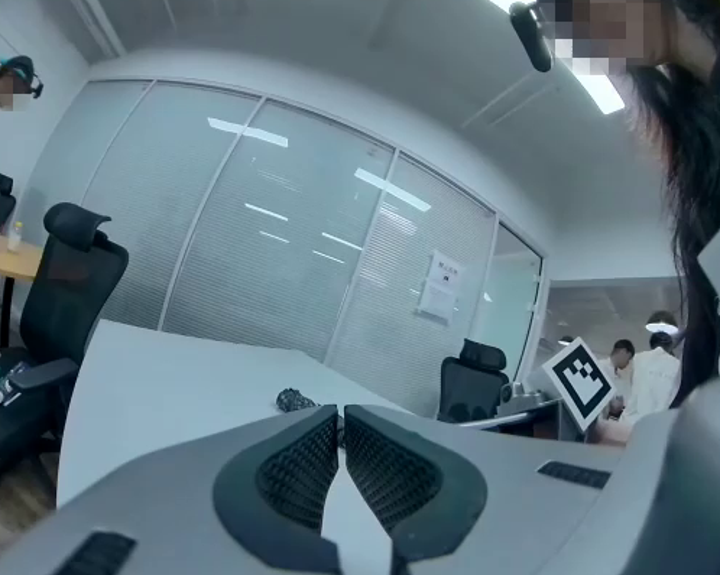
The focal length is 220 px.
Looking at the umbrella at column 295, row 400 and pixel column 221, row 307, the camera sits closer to the umbrella at column 295, row 400.
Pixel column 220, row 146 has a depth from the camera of 45.0 inches.
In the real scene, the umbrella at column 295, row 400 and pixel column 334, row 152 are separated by 60.3 inches, point to point.
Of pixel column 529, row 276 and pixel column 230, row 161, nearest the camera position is pixel column 230, row 161.
